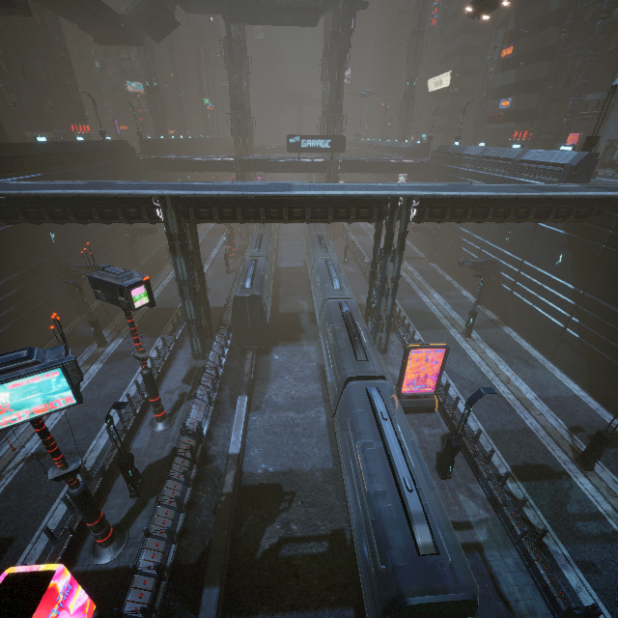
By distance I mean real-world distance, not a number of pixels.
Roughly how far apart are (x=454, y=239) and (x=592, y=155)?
1536 cm

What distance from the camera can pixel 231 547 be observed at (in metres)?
13.7

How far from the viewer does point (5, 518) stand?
1361 cm

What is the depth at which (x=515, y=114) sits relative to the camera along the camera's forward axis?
40031mm

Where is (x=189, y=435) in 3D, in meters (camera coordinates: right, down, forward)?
(-6.45, 6.86, 16.70)

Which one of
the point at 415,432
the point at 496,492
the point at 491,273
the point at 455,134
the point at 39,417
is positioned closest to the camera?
the point at 39,417

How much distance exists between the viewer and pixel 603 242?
19359 millimetres

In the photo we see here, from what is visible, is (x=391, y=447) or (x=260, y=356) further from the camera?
(x=260, y=356)

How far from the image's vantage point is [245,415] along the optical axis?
1939 cm

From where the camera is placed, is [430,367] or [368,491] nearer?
[368,491]

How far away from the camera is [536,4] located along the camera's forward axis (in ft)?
118

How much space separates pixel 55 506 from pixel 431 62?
10404 cm

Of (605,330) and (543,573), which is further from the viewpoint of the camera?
(605,330)

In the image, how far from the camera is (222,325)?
26.2 m

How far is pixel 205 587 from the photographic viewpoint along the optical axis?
11.9 metres

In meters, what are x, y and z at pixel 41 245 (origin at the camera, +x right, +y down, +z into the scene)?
(-21.40, -5.05, 24.67)

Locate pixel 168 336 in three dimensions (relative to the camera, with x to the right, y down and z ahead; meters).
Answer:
(-10.88, 2.13, 23.94)

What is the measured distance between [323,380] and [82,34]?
90780 millimetres

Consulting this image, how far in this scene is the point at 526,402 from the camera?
20000 mm

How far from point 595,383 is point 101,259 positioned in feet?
143

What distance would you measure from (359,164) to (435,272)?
63.3ft

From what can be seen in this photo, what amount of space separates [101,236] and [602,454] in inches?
1684

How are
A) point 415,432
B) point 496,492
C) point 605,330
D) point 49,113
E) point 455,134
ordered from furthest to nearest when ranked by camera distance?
1. point 455,134
2. point 49,113
3. point 605,330
4. point 415,432
5. point 496,492
